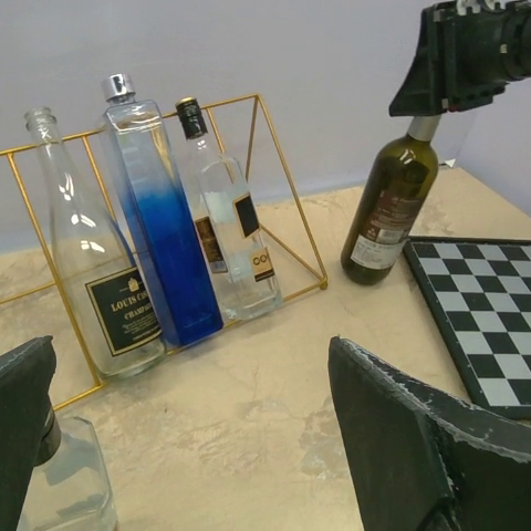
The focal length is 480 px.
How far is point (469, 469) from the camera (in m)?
0.068
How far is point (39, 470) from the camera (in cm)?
24.3
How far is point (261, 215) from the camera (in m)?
0.801
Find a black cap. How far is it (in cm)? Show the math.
Location: (187, 105)
Edge pixels: (184, 98), (197, 137)
Size in the image = sqrt((197 - 184)^2 + (137 - 98)^2) = 41 px
Physical size ≈ 4.9 cm
Depth = focal length * physical size / size in the image = 480 * 4.9 / 41 = 57.4 cm
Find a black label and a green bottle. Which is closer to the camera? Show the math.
Black label: pixel (120, 295), depth ≈ 48.9 cm
Green bottle: pixel (403, 176), depth ≈ 55.8 cm
Depths: 48.9 < 55.8
Answer: black label
